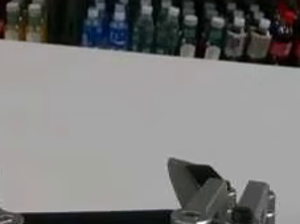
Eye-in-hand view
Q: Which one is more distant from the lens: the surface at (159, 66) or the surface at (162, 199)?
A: the surface at (159, 66)
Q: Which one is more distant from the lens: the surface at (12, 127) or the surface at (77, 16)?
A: the surface at (77, 16)
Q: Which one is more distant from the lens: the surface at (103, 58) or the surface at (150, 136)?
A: the surface at (103, 58)
